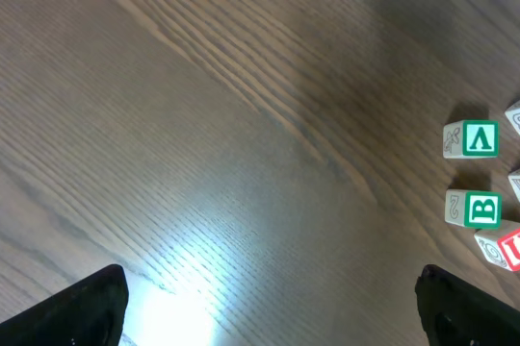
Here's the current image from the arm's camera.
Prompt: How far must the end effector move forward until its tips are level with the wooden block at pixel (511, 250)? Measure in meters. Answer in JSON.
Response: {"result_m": 0.133}

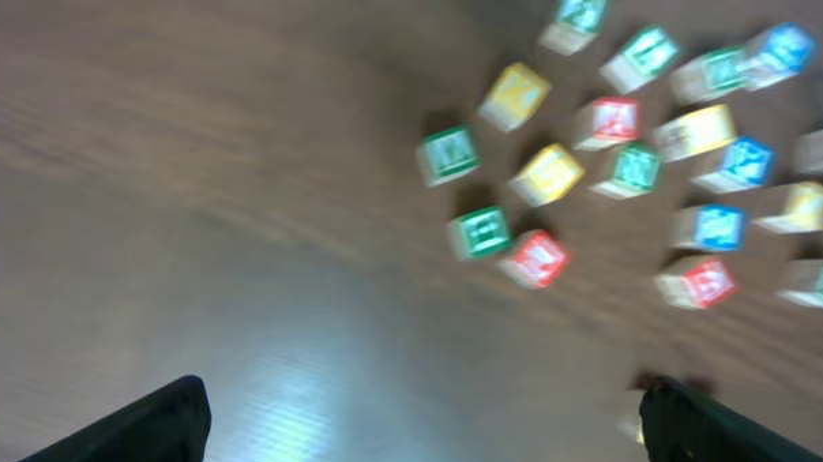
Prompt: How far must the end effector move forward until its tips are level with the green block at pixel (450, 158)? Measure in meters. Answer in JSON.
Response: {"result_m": 0.230}

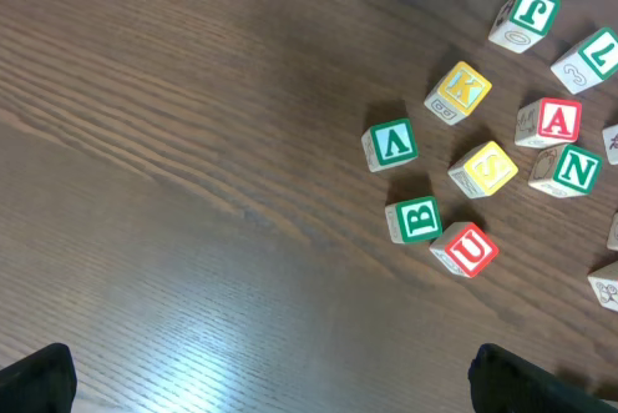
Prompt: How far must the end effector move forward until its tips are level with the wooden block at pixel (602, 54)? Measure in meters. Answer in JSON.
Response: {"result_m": 0.249}

